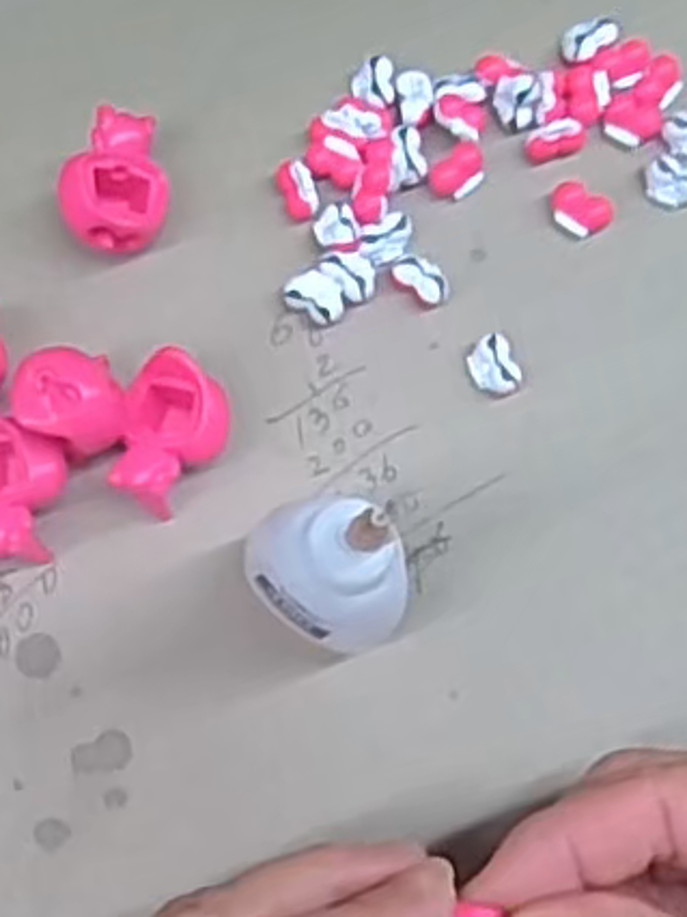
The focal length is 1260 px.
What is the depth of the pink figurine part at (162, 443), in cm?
28.7
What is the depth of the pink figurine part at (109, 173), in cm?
30.3
